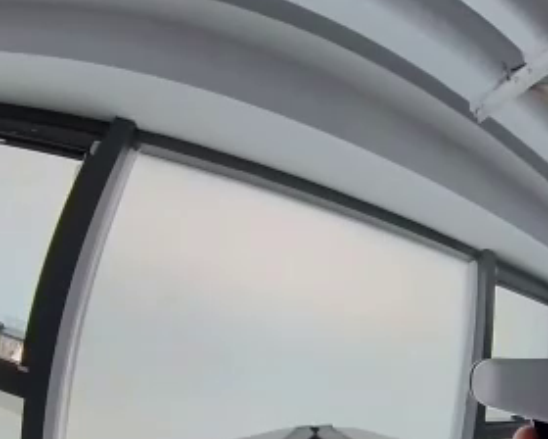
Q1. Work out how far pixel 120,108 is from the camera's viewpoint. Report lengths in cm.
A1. 90.8

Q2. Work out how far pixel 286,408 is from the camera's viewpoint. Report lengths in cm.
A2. 86.0

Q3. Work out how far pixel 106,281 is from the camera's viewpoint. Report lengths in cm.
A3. 87.2

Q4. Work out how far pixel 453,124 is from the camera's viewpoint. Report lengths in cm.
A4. 94.5

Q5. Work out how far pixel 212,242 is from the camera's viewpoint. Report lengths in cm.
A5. 99.7

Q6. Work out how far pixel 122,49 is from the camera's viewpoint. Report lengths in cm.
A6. 76.3

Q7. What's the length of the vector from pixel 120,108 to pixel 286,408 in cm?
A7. 111.7

